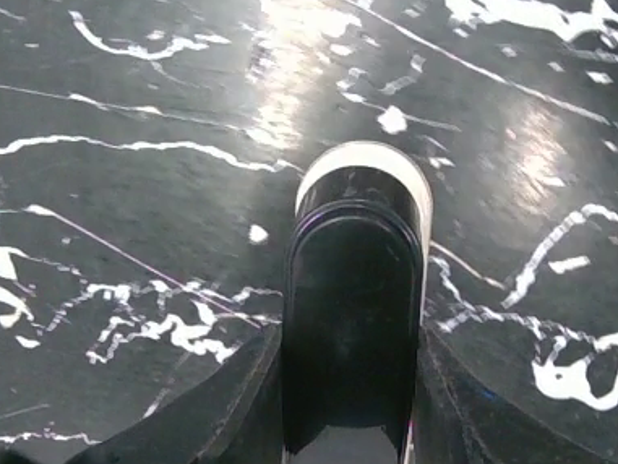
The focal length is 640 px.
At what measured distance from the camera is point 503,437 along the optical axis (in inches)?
3.13

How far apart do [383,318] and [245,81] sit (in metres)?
0.083

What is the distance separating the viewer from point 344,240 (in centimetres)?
11.9

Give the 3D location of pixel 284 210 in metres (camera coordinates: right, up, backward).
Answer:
(-0.006, 0.006, -0.179)

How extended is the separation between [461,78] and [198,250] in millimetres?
87

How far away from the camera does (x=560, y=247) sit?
176mm

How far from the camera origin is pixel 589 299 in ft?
0.585

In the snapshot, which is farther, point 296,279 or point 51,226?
point 51,226

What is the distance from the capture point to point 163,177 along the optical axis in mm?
180

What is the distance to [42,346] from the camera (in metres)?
0.190

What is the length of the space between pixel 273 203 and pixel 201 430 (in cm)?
10.1

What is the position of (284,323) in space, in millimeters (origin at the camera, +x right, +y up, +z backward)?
(-5, -18, -126)

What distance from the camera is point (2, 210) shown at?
184mm

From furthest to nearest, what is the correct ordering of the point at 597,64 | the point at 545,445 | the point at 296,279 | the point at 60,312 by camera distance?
1. the point at 60,312
2. the point at 597,64
3. the point at 296,279
4. the point at 545,445

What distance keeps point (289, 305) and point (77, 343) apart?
9.4 cm

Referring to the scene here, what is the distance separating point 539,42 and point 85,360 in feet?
0.514

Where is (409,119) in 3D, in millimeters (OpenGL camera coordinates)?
(28, 31, -173)

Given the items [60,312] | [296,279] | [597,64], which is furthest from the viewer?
[60,312]

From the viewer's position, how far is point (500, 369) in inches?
7.22

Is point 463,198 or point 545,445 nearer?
point 545,445

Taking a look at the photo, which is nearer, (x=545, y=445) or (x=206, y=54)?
(x=545, y=445)

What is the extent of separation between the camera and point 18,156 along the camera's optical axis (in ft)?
0.595

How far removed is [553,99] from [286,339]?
102 millimetres
